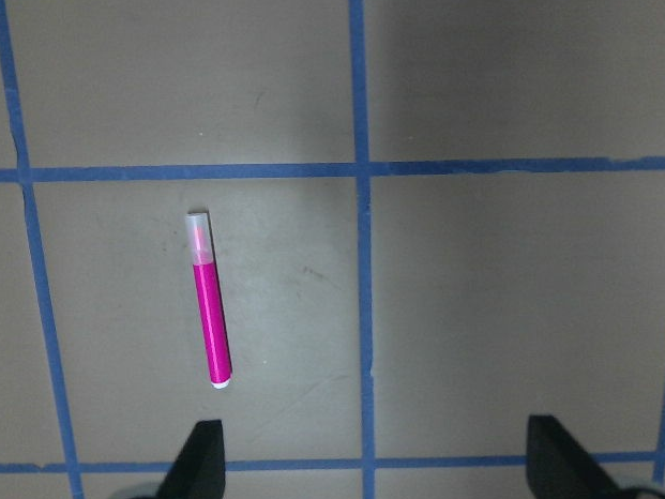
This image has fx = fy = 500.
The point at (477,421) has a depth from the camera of 38 centimetres.
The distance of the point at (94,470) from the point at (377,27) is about 40 centimetres.
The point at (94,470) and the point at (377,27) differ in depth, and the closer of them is the point at (377,27).
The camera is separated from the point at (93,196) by 34 centimetres.
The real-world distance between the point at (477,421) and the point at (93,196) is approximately 33 centimetres.
